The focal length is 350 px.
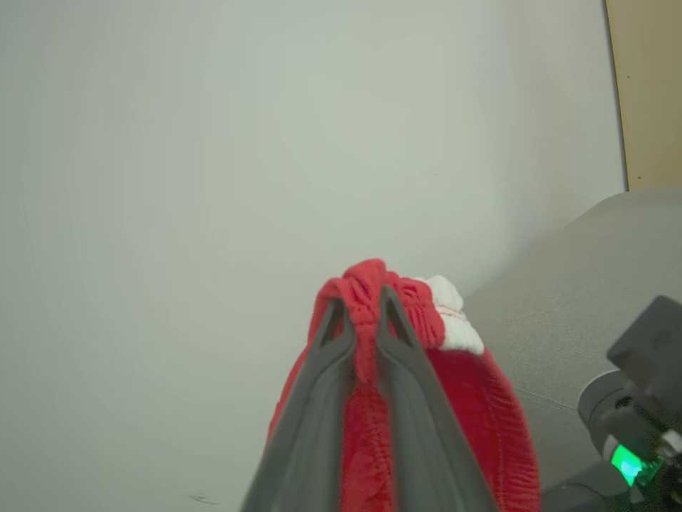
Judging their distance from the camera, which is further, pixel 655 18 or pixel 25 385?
pixel 655 18

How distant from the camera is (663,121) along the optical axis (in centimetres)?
123.0

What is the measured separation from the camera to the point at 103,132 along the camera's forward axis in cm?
61.5

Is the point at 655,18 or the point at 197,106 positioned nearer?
the point at 197,106

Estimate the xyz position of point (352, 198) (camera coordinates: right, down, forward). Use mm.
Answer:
(29, -138, 857)

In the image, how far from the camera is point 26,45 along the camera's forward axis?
557mm

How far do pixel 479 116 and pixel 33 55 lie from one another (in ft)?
3.474

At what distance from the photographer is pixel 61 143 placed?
23.22 inches

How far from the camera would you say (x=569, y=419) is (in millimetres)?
407

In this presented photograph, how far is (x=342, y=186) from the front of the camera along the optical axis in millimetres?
841

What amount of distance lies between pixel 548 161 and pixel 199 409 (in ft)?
4.526

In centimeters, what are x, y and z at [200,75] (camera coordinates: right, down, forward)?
(-26.9, -34.7, 67.9)

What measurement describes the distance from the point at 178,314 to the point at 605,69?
1.934 metres

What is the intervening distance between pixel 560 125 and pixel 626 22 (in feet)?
1.517

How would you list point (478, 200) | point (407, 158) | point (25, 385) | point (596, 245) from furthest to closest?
1. point (478, 200)
2. point (407, 158)
3. point (596, 245)
4. point (25, 385)

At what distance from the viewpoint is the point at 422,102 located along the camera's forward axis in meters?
0.934

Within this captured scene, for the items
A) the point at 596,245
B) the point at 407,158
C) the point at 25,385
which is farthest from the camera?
the point at 407,158

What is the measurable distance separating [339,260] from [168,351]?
1.307 feet

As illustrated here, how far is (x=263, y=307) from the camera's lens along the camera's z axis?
771mm

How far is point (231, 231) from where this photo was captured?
72.9 cm

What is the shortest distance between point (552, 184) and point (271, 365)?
1.208 m

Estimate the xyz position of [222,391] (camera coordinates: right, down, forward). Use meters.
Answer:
(-0.241, 0.279, 0.740)

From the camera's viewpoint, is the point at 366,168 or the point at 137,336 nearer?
the point at 137,336
